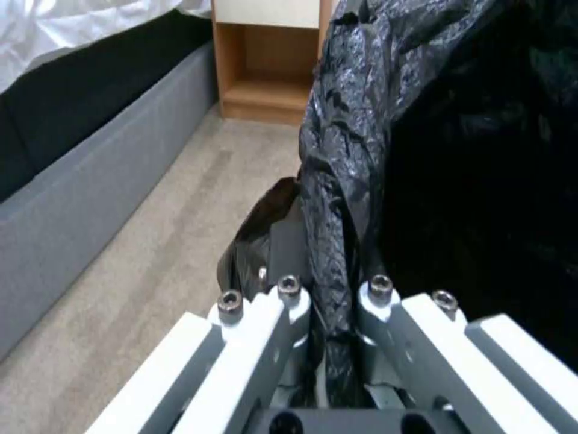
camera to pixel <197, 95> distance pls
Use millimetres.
1103 millimetres
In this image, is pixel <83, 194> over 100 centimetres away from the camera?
no
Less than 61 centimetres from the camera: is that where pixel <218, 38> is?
no
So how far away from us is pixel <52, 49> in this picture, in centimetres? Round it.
53 centimetres
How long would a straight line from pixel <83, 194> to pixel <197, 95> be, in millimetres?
565 millimetres
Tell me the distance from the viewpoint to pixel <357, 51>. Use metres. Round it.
0.12 metres
